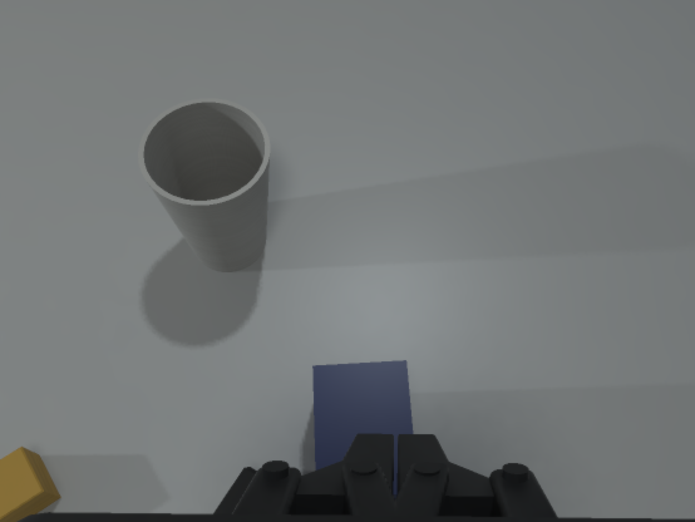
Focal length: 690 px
Input: Find the left/right offset of the block at (x=359, y=407) relative to the tips of the gripper. Use mm.
Output: 21 millimeters to the left, roughly.
Input: How should the jaws travel relative to themselves to get to the cube at (x=24, y=486)? Use mm.
Output: The fingertips need to go 205 millimeters to the left, 112 millimeters down and 232 millimeters forward.
Input: Determine the axial distance between the fingertips and the block at (x=359, y=407). Use mm.
Output: 229 millimeters in the pointing direction.
Input: Camera-to-point (x=192, y=374) range? Use mm.
Output: Close to 448 millimeters.
Input: Looking at this frame, should the TCP go left to align with point (x=192, y=374)?
Output: Yes
Input: how far do the fingers have to go forward to get to point (x=48, y=232)
Use mm.
Output: Roughly 346 millimeters ahead of the tips.
